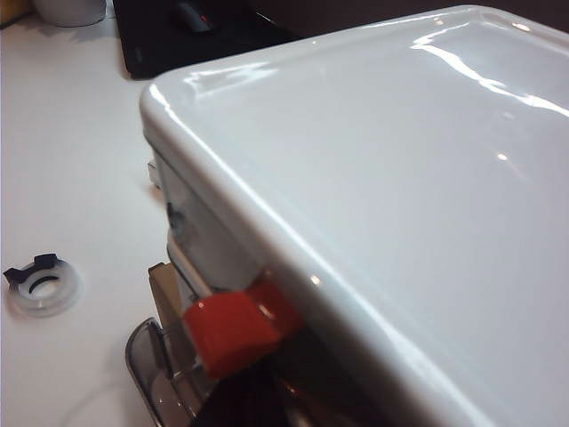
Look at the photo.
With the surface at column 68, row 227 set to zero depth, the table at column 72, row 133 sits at 109mm.
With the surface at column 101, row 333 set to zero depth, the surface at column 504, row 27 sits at -155mm.
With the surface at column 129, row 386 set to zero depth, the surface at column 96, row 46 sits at 393mm.
